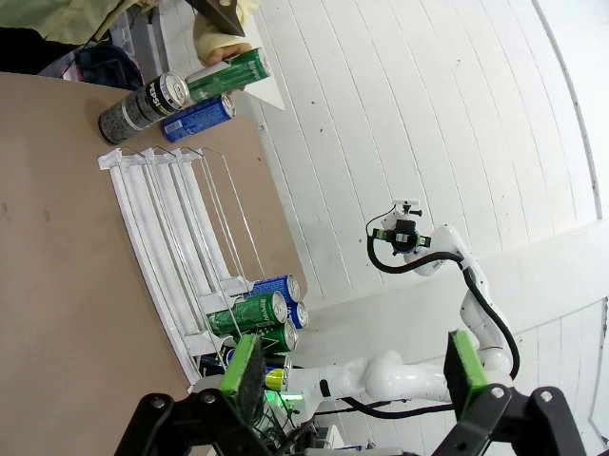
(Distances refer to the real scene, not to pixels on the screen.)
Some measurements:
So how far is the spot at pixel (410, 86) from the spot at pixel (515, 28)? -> 0.80 m
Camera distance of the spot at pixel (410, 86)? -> 1.74 m
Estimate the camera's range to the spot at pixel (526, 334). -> 1.94 m
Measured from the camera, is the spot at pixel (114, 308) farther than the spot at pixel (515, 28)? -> No
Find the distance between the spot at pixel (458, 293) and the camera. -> 1.89 m
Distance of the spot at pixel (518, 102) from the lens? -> 1.62 m
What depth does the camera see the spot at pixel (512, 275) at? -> 1.85 m
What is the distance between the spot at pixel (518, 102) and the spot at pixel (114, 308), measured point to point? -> 2.11 m
